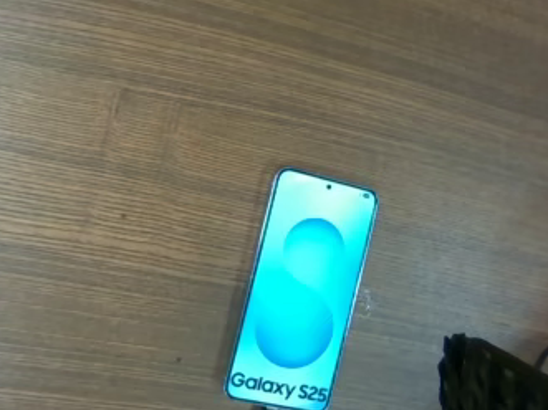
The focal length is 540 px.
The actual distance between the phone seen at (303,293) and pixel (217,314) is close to 6 centimeters.
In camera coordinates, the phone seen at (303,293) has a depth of 34 centimeters.
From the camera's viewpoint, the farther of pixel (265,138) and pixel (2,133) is pixel (265,138).
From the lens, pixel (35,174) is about 29 centimeters away.
